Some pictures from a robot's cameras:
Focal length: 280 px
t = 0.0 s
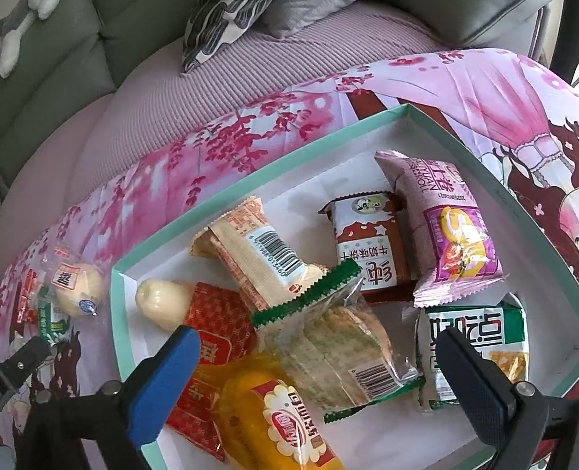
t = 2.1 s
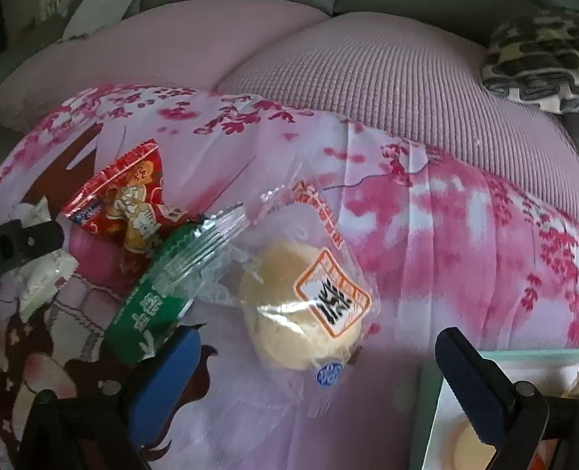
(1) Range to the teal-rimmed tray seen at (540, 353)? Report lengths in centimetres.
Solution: 9.7cm
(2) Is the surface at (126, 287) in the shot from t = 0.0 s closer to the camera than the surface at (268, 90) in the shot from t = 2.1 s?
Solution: Yes
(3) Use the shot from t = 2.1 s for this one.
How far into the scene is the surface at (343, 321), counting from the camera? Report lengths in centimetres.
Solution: 10.1cm
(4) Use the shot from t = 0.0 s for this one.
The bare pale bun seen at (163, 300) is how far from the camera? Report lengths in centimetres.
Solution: 17.9cm
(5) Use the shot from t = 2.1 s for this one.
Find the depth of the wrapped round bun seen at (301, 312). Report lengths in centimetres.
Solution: 9.4cm
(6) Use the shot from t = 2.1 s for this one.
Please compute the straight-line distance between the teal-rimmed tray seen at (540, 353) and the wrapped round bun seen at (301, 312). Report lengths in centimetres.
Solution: 13.5cm
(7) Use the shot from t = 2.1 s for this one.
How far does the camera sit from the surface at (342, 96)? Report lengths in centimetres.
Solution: 26.7cm
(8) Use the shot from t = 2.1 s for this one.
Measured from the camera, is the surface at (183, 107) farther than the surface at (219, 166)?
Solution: Yes
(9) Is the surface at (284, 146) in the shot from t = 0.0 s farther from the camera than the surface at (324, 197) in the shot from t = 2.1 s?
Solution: Yes
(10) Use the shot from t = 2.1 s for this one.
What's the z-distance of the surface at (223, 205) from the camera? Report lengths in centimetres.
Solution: 18.4cm
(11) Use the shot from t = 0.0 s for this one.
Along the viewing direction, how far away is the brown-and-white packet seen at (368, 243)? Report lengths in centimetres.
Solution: 15.9cm
